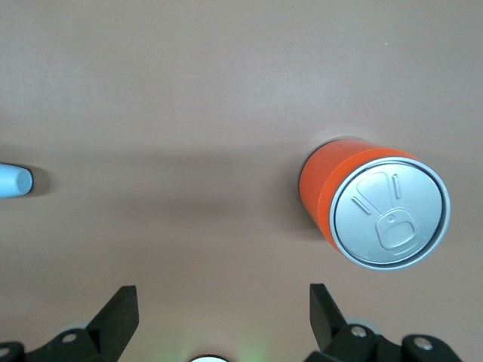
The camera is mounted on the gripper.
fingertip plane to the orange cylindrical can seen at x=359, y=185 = 227 mm
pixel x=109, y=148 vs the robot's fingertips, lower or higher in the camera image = higher
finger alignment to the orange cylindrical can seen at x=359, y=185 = 167 mm right, then 30 mm up
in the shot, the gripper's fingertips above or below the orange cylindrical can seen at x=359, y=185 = below
